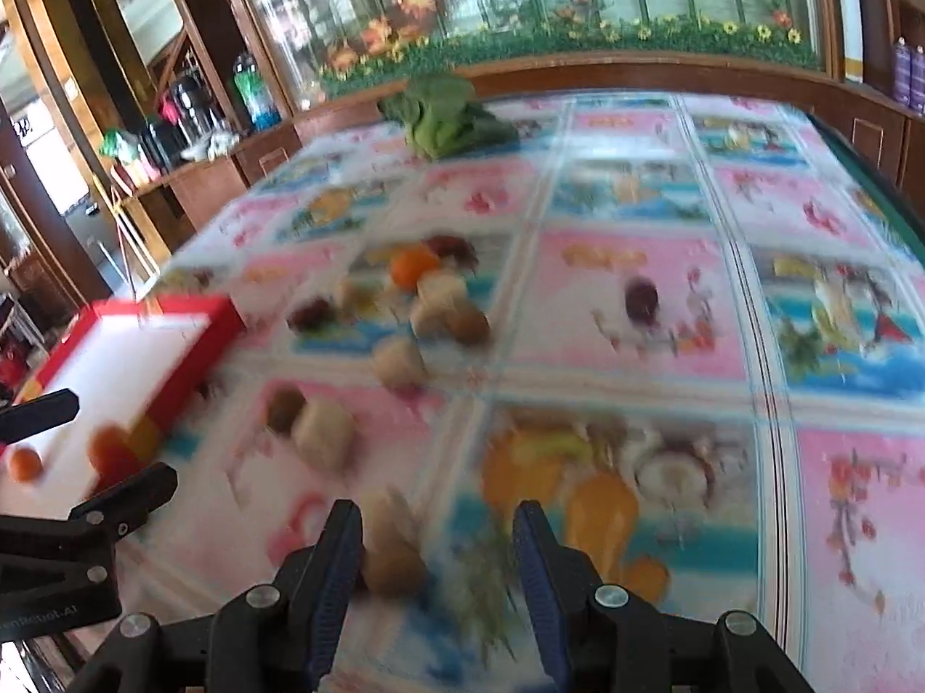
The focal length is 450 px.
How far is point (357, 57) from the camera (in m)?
1.116
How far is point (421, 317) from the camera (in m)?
0.231
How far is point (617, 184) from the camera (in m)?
0.317
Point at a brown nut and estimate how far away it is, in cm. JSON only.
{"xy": [286, 404], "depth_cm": 21.6}
